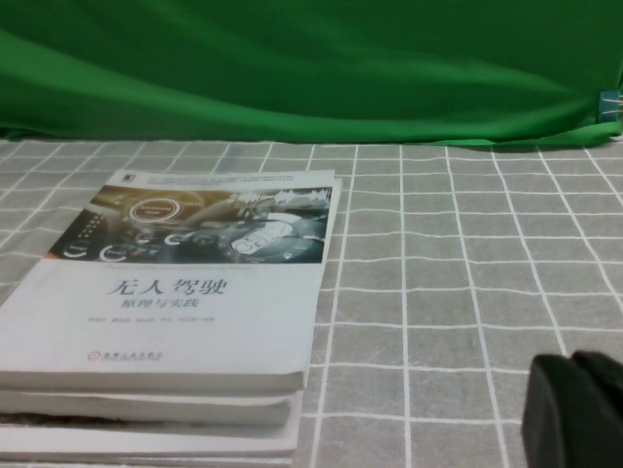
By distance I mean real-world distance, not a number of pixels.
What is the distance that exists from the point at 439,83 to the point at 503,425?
413mm

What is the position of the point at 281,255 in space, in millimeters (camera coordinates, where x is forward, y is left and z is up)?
(418, 21, -15)

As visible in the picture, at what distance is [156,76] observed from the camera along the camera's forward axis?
68.1 centimetres

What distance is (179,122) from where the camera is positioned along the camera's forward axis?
27.34 inches

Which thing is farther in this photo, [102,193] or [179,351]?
[102,193]

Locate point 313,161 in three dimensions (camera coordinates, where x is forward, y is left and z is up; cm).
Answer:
(64.2, -0.2, 7.9)

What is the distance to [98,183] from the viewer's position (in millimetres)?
621

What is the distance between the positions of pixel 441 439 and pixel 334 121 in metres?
0.435

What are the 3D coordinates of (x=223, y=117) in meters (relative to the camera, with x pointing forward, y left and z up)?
(0.684, 0.100, 0.133)

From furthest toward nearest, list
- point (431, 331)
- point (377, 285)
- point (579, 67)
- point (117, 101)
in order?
1. point (117, 101)
2. point (579, 67)
3. point (377, 285)
4. point (431, 331)

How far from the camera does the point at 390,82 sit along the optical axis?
0.640 metres

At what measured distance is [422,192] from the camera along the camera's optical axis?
56.6 cm

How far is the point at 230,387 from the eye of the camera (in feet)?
1.055

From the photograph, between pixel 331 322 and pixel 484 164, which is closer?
pixel 331 322

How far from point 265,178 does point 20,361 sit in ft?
0.821

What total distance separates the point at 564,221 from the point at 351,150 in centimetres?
25.2

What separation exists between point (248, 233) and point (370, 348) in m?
0.130

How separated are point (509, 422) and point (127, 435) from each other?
21.1cm

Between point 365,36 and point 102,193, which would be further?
point 365,36

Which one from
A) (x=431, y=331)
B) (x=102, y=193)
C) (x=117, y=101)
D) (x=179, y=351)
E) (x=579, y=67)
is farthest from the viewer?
(x=117, y=101)

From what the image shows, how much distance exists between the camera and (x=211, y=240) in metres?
0.439

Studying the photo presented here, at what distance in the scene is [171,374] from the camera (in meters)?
0.325

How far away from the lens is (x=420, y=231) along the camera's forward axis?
1.653 ft
